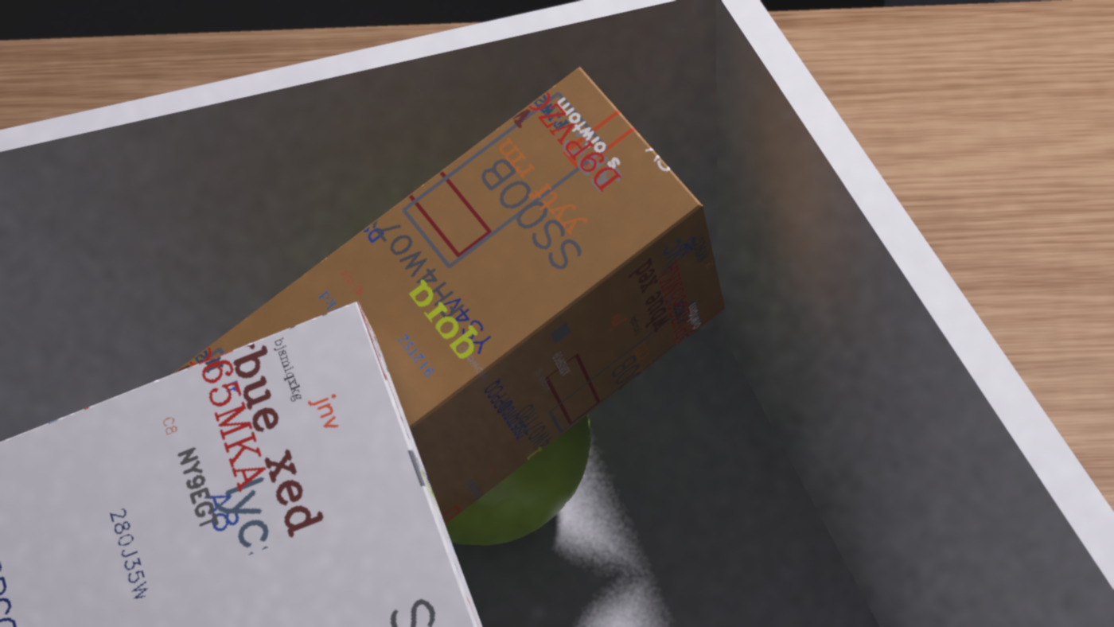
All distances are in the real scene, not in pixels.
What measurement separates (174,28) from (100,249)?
156.2 cm

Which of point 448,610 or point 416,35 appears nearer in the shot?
point 448,610

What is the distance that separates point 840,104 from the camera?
3.004 feet

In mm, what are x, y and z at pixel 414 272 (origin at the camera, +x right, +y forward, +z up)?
(-44, 588, 13)

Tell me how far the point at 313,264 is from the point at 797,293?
0.182 metres

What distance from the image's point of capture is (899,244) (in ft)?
1.917

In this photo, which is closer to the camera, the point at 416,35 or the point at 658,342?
the point at 658,342

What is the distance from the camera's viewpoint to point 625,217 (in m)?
0.583

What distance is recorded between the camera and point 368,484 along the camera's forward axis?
53.5 cm

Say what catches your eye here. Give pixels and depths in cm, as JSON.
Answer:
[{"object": "box", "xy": [517, 286], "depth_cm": 58.1}]

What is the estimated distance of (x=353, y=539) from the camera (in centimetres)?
52.8

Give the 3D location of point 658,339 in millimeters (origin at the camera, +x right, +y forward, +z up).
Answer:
(34, 649, -9)

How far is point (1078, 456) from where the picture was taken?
74.3cm

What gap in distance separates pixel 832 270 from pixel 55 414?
30.3 cm

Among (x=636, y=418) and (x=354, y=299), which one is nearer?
(x=354, y=299)

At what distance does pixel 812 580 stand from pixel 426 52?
0.238 m

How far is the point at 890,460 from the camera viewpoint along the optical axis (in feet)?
2.065

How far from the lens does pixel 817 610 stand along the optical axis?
692 millimetres
